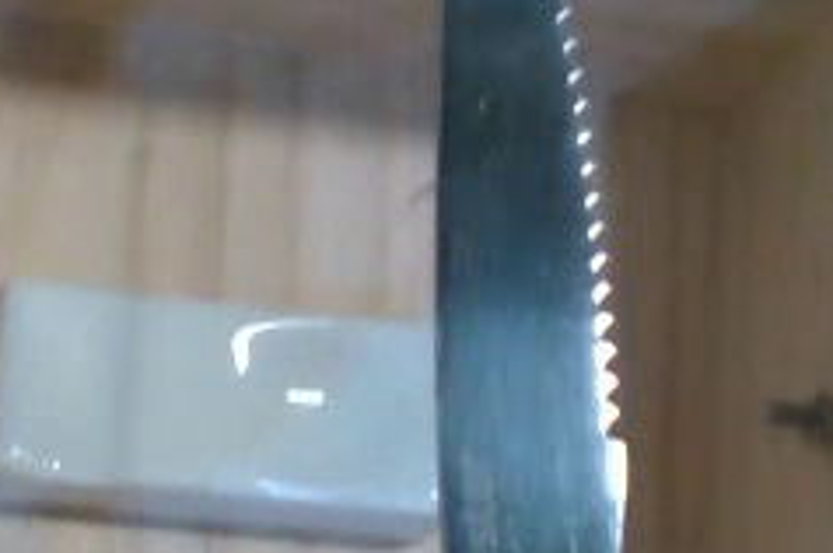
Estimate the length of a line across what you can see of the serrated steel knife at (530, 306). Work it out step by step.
True size ≈ 1.4 cm
Endpoints: (439, 310), (607, 304)
Size in pixels = √((607 - 439)² + (310 - 304)²) = 168 px
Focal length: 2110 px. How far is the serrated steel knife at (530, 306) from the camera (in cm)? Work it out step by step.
Distance = focal length · true size / size in pixels = 2110 · 1.4 / 168 = 17.6 cm
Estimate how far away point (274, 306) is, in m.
0.35
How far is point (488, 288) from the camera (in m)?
0.18
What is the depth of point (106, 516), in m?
0.34
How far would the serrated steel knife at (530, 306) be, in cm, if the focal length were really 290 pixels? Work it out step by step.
Distance = focal length · true size / size in pixels = 290 · 1.4 / 168 = 2.4 cm
